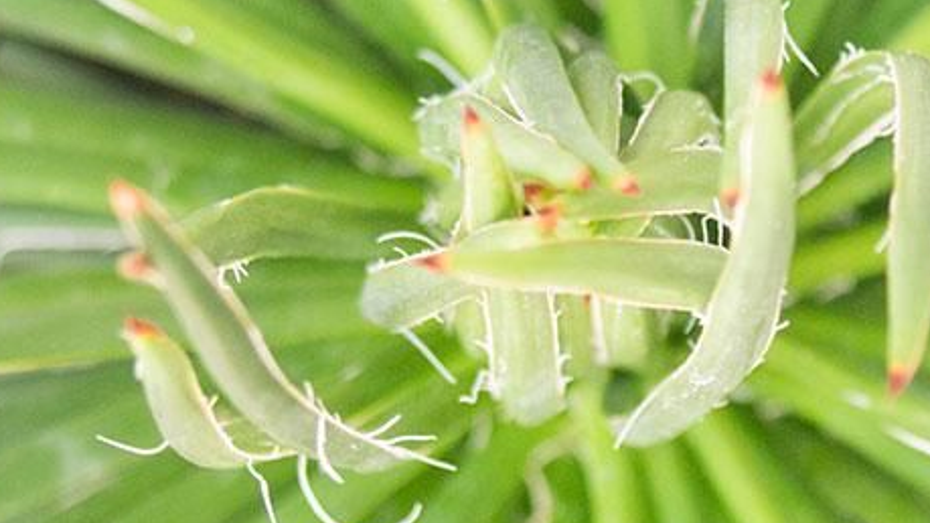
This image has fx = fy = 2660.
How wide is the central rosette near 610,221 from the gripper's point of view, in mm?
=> Just about 60mm.
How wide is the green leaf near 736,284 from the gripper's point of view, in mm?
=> Just about 7mm.
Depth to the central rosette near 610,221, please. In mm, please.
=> I'd say 333mm.
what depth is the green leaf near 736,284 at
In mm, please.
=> Roughly 286mm.
